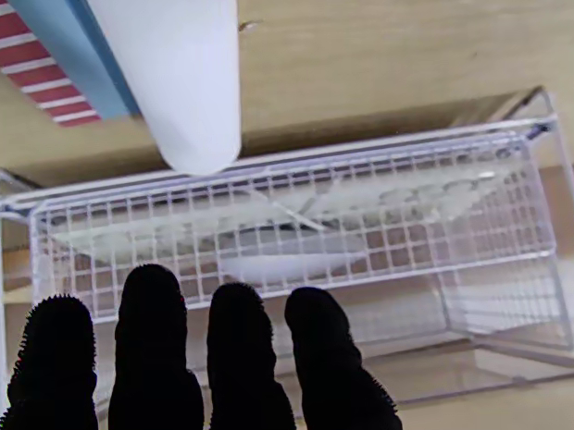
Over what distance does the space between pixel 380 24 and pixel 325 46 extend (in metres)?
0.027

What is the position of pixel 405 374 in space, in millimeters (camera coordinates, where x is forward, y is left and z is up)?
(509, -119, -160)

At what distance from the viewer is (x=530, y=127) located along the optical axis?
31.9cm

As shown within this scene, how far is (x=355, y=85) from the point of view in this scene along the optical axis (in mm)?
273

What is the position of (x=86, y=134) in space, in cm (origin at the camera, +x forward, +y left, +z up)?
(28.5, 11.1, 4.5)

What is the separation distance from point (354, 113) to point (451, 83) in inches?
2.37

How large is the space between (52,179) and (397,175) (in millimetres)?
232

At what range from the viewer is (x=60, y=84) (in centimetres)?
22.4

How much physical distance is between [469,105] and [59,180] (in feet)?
0.928

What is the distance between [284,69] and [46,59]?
10.4 cm

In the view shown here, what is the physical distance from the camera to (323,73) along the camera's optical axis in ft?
0.838

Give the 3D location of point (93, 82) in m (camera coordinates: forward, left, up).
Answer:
(0.226, 0.085, 0.059)

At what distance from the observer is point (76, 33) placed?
0.187 metres

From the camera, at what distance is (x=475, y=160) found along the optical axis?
324mm

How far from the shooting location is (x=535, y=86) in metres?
0.313

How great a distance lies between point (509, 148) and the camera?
1.059ft

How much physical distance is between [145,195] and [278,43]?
15.2 centimetres

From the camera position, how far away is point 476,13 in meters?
0.217
